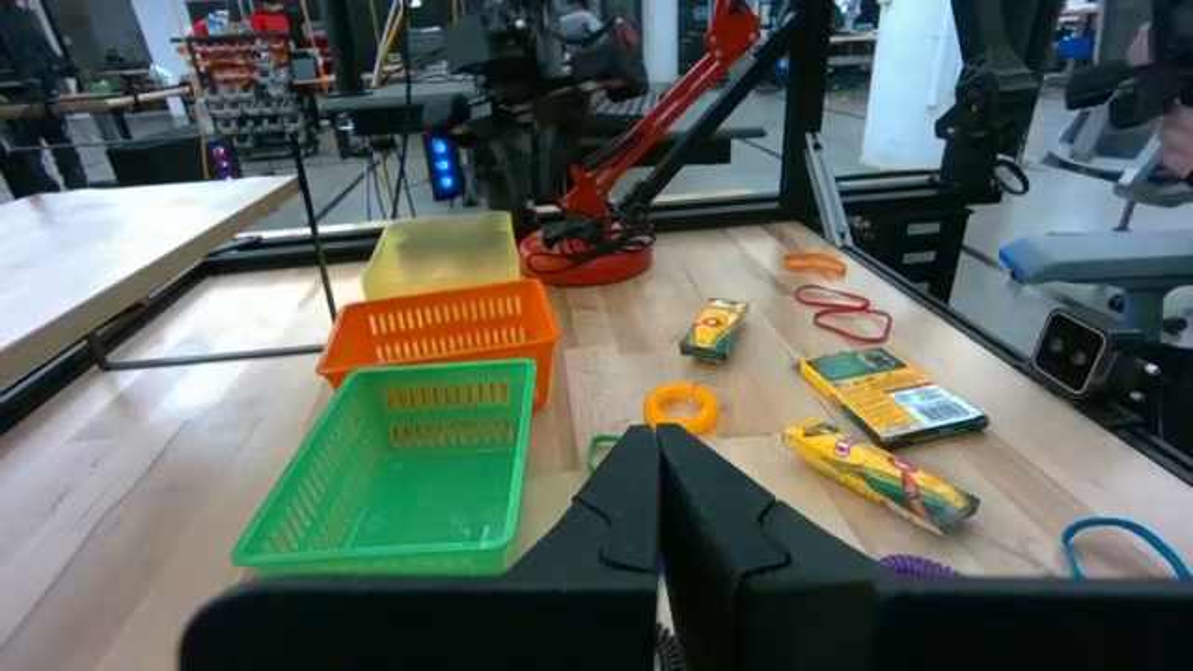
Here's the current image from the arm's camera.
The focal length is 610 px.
- Looking at the picture, what's the actual width of the yellow crayon box at (929, 502) (centimeters)? Number only.
= 2.6
- What's the camera's distance to the yellow crayon box at (929, 502) (centimeters)? Number only.
= 29.0
- Figure out whether the orange tray at (481, 323) or the green tray at (396, 496) is nearer the camera.
= green tray
